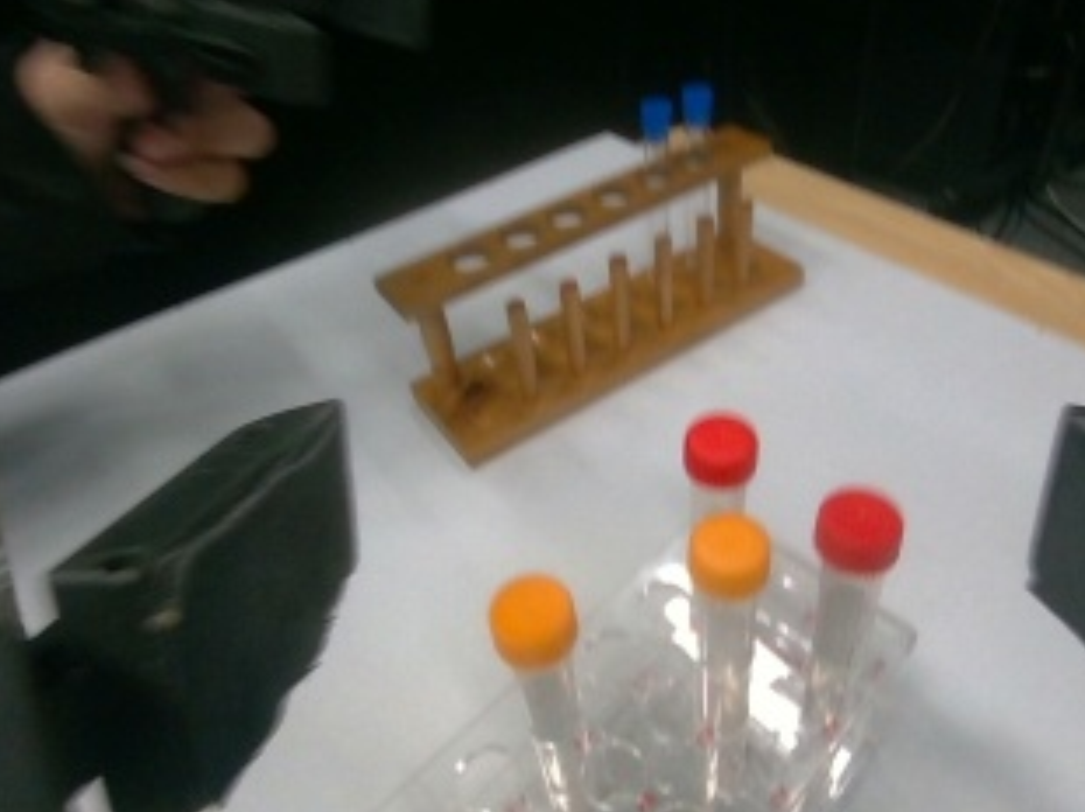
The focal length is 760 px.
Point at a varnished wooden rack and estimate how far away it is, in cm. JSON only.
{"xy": [495, 393], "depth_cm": 40.6}
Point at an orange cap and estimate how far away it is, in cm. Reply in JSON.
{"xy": [530, 614], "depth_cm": 18.1}
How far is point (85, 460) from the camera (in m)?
0.41
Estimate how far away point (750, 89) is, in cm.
160.8
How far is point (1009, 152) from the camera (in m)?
1.63
